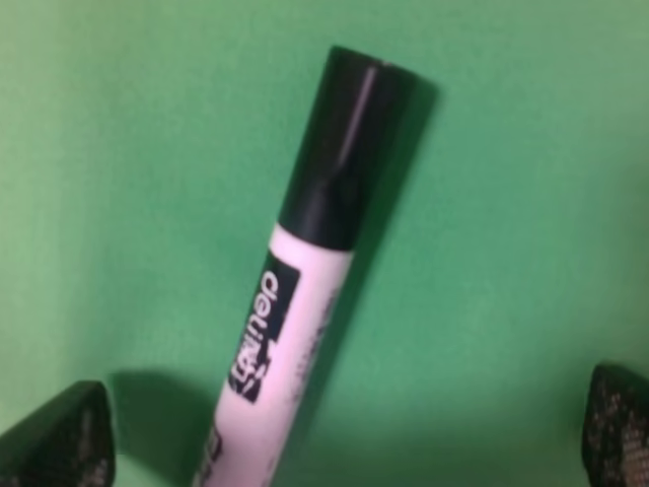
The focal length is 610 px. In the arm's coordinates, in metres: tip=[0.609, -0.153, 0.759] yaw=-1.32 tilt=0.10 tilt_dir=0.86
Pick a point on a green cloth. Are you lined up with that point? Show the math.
Green cloth: at (154, 116)
Where the gripper would land: (346, 392)
Error right in the image ≈ -0.034 m
Error up in the image ≈ 0.055 m
Image right, in the arm's axes = (cos(yaw), sin(yaw)) = (cos(-1.32), sin(-1.32)) = (0.248, -0.969)
Image up, in the arm's axes = (-sin(yaw), cos(yaw)) = (0.969, 0.248)
Move = error right × image right + error up × image up = -0.034 × (0.248, -0.969) + 0.055 × (0.969, 0.248) = (0.045, 0.047) m
New position = tip + move = (0.609, -0.153) + (0.045, 0.047) = (0.654, -0.106) m
Length of the move = √(0.045² + 0.047²) = 0.065 m
Lined up (within 0.02 m)? 0.065 ≥ 0.02, so no
